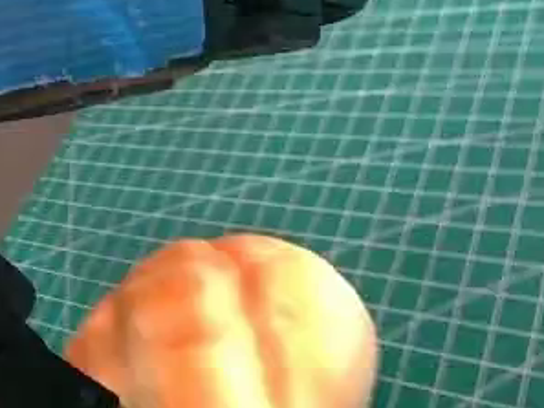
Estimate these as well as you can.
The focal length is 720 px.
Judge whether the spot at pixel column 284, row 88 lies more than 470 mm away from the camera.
no

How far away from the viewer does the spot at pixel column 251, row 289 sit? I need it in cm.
16.7 cm

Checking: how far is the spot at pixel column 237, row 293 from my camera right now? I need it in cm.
16.6 cm

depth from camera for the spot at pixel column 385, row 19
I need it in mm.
268 mm

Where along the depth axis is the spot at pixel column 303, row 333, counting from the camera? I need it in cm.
15.9 cm

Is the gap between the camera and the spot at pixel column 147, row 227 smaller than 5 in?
no

